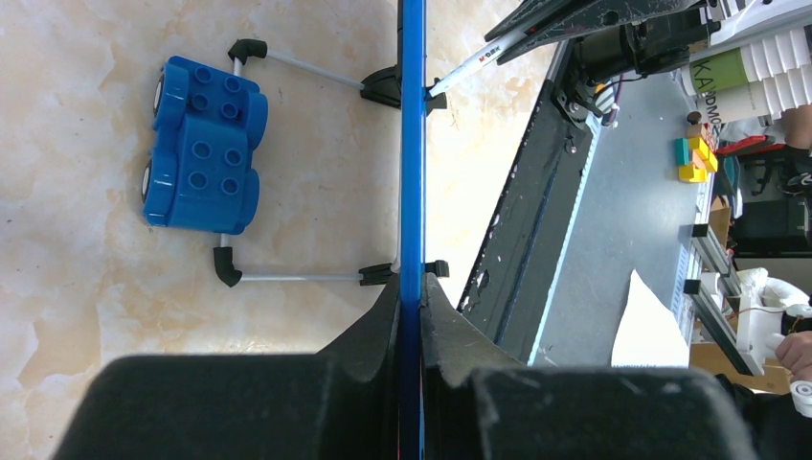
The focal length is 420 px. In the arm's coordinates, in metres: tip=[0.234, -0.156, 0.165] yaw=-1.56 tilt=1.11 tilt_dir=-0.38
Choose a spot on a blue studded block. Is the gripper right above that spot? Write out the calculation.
Blue studded block: pixel (203, 144)
Where the gripper would land: (269, 280)
Error right in the picture: about -0.051 m
Error up in the picture: about 0.072 m
Picture right, in the arm's axes = (cos(yaw), sin(yaw)) = (cos(-1.56), sin(-1.56)) = (0.011, -1.000)
Picture up, in the arm's axes = (-sin(yaw), cos(yaw)) = (1.000, 0.011)
Move = error right * picture right + error up * picture up = -0.051 * (0.011, -1.000) + 0.072 * (1.000, 0.011) = (0.071, 0.052) m
New position = tip + move = (0.234, -0.156) + (0.071, 0.052) = (0.305, -0.104) m
Length of the move = sqrt(0.071^2 + 0.052^2) = 0.088 m
Lined up (within 0.02 m)? 0.088 >= 0.02, so no
